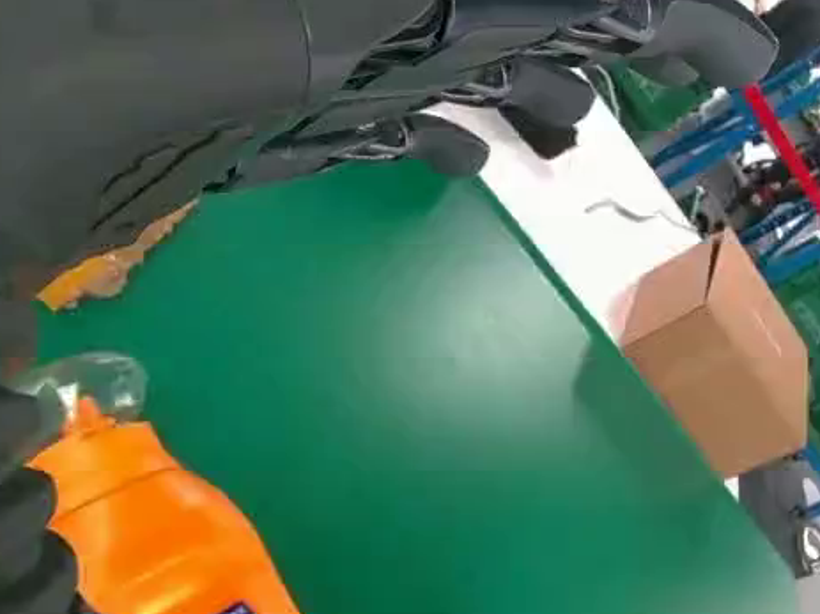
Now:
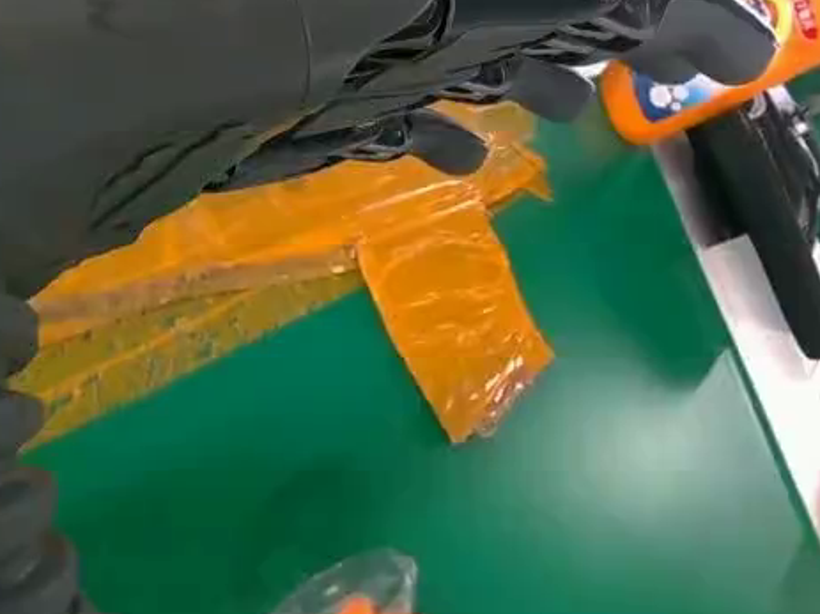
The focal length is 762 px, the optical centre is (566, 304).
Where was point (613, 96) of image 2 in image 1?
out of view
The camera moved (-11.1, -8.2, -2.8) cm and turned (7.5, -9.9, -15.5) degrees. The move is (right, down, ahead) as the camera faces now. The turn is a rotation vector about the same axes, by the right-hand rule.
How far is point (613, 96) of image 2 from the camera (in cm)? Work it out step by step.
Match in image 1: out of view, so can't triangulate
Estimated depth ≈ 70.2 cm
